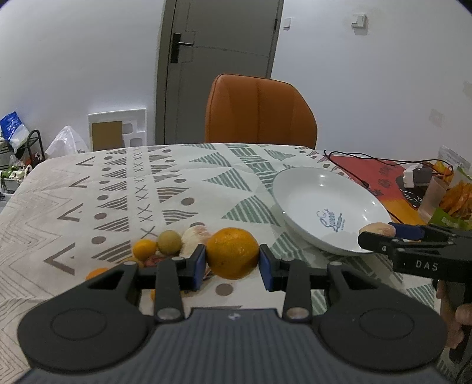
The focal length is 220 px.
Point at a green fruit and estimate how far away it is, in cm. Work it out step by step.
Position in the image: (168, 242)
Opposite edges: (156, 243), (182, 243)
Span in pixels = 182 - 156 = 26 px
Physical span: about 2.8 cm
Depth = focal length * physical span / span in pixels = 220 * 2.8 / 26 = 23.7 cm
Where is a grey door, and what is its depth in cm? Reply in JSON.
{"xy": [218, 59], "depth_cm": 139.1}
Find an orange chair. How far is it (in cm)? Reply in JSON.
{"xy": [260, 112], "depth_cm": 78.2}
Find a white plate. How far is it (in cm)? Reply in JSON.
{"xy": [306, 192], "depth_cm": 36.0}
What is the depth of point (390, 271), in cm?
24.4
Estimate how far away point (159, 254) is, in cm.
22.2
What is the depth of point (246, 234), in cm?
14.4
